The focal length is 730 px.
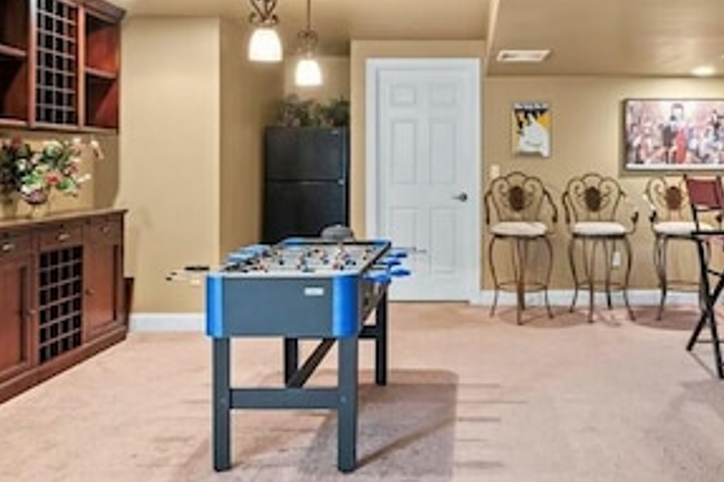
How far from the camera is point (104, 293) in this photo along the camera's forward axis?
5.21 meters

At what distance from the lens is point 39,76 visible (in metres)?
4.59

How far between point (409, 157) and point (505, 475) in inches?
144

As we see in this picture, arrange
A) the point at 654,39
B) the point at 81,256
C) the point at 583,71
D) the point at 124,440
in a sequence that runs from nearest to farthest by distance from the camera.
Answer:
the point at 124,440
the point at 654,39
the point at 81,256
the point at 583,71

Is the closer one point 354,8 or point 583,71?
point 354,8

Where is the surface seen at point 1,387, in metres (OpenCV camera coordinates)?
(-1.73, 0.69, 4.14)

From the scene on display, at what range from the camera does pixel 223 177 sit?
5.55m

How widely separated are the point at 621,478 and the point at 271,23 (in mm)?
2473

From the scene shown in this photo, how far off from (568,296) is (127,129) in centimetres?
367

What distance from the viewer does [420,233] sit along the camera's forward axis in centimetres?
621

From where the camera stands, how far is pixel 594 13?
11.3 ft

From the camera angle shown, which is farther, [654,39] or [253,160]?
[253,160]

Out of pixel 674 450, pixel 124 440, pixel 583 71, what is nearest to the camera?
pixel 674 450

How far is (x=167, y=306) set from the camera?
567 centimetres

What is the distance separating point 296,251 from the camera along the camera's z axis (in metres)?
3.84

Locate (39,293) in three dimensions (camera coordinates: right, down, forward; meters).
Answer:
(-1.70, 0.26, 4.44)

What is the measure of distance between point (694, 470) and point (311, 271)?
1.71 m

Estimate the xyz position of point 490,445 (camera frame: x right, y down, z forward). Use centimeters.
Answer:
(57, 86, 315)

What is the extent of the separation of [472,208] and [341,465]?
3480mm

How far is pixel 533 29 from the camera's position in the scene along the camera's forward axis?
3.92m

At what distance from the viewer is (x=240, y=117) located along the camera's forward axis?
6.03 m

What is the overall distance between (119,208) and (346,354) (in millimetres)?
3108

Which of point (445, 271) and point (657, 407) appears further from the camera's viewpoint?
point (445, 271)
